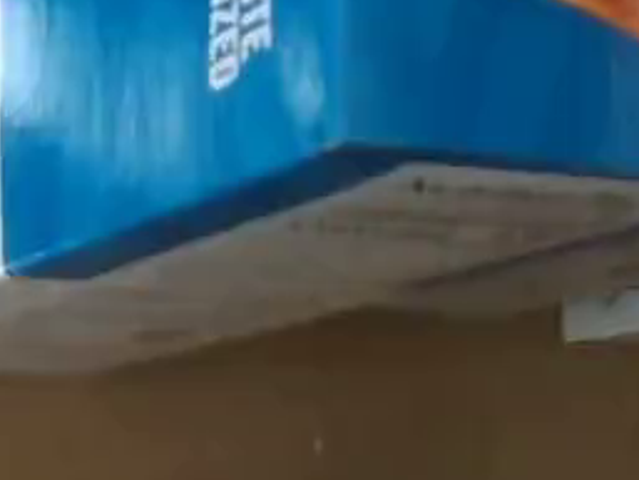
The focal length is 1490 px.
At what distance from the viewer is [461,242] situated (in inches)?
7.32

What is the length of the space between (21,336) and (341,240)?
102mm

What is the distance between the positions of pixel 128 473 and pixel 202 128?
204 mm

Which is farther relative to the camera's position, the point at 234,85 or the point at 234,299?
the point at 234,299

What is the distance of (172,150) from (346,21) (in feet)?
0.105

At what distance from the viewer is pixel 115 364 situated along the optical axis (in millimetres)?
318

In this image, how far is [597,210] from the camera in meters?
0.167

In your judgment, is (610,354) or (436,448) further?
(610,354)

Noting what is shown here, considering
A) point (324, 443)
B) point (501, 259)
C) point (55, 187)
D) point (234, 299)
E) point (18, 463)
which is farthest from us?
point (324, 443)

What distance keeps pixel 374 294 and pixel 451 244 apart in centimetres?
4.3

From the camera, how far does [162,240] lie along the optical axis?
174mm

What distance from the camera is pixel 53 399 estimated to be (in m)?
0.339

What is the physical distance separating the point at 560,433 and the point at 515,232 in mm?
252

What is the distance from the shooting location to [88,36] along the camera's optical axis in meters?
0.180

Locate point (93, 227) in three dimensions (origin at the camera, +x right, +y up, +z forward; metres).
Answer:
(-0.027, 0.001, 0.175)

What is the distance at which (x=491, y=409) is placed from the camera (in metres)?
0.411

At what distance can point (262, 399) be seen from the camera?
0.370 m

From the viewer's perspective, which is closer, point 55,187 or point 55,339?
point 55,187

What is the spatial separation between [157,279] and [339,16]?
76 millimetres

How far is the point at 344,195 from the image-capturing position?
0.505 ft

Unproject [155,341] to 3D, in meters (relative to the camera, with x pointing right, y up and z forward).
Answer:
(-0.031, -0.019, 0.282)

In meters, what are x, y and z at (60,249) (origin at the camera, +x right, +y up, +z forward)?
(-0.032, -0.001, 0.183)

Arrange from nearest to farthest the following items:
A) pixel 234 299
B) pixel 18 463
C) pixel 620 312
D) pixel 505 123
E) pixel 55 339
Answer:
pixel 505 123 → pixel 234 299 → pixel 55 339 → pixel 18 463 → pixel 620 312
